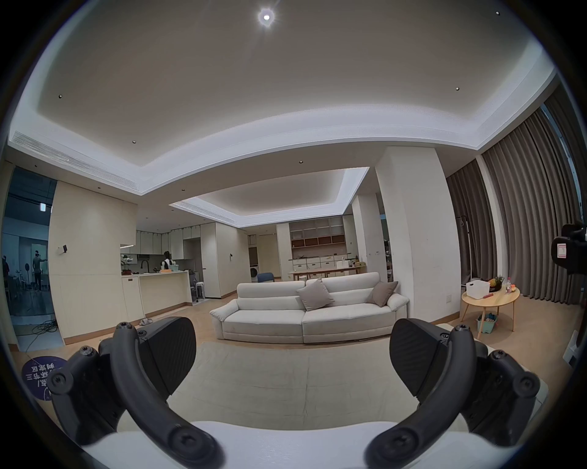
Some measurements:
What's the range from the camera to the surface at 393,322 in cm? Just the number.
171
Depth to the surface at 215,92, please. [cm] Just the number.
123
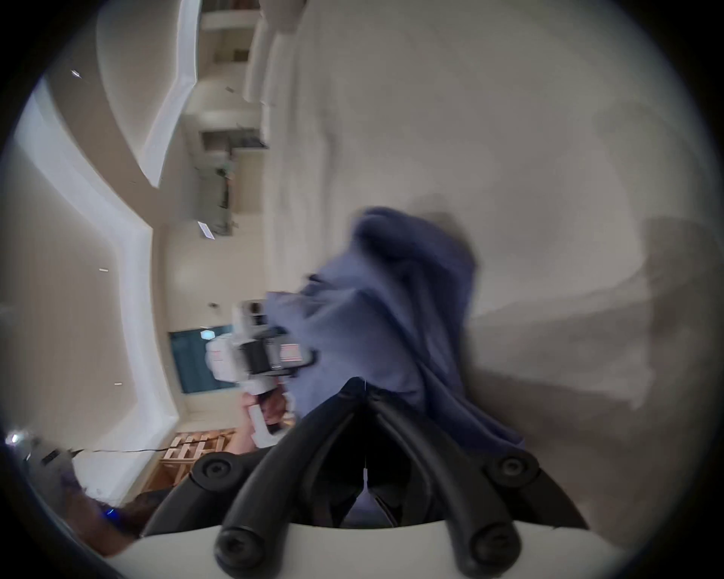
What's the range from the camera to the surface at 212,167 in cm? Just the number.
461
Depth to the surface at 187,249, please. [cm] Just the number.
293
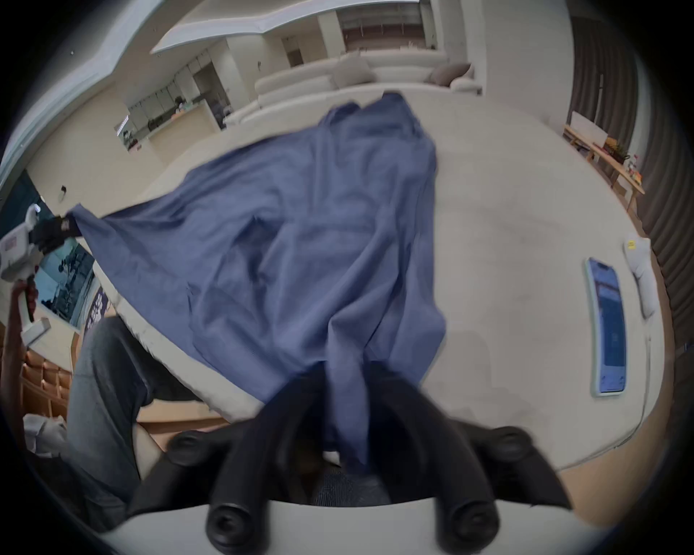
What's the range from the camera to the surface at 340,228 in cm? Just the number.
21
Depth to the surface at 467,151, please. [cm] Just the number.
24
